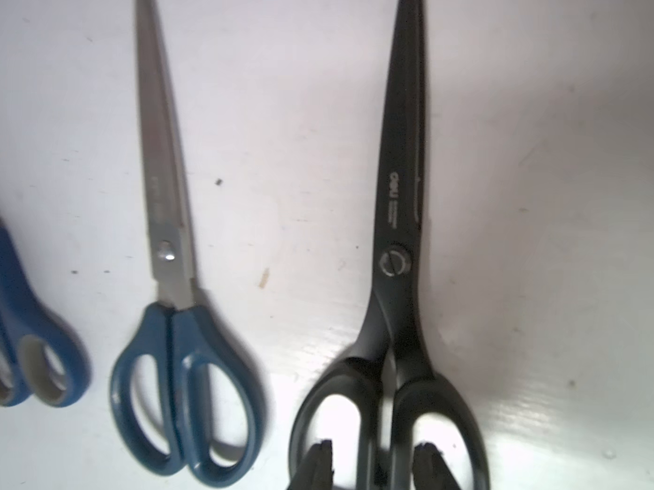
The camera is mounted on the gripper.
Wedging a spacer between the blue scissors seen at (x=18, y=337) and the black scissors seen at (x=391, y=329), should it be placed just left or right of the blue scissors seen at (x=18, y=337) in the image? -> right
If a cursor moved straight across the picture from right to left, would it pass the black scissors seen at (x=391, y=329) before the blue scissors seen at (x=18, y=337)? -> yes
